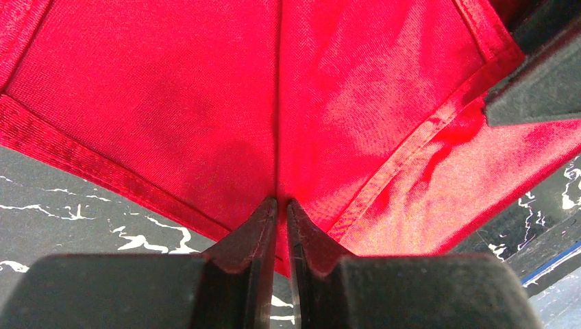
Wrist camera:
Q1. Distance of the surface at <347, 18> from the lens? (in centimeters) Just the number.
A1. 10.8

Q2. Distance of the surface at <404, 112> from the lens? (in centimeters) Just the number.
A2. 13.6

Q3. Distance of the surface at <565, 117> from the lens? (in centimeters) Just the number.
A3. 10.8

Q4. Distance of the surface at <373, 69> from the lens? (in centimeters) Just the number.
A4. 12.1

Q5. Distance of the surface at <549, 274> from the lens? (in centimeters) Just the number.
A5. 31.1

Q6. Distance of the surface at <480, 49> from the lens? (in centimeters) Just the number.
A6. 12.5

